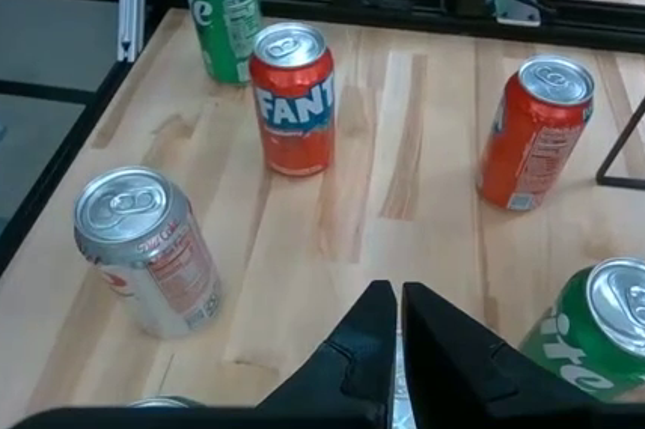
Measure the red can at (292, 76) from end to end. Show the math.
Actual size ≈ 12.4 cm
Edges: (292, 23), (292, 175)
Size in the image = 175 - 23 = 152 px
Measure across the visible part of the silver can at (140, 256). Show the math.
Actual size ≈ 6.1 cm
Edges: (108, 283), (192, 216)
Size in the image = √((192 - 108)² + (283 - 216)²) = 107 px
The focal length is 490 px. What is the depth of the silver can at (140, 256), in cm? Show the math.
Depth = focal length · actual size / size in the image = 490 · 6.1 / 107 = 27.9 cm
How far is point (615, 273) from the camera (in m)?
0.255
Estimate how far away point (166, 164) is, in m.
0.452
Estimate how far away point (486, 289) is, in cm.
38.5
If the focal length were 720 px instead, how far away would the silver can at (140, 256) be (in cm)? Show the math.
Depth = focal length · actual size / size in the image = 720 · 6.1 / 107 = 41.0 cm
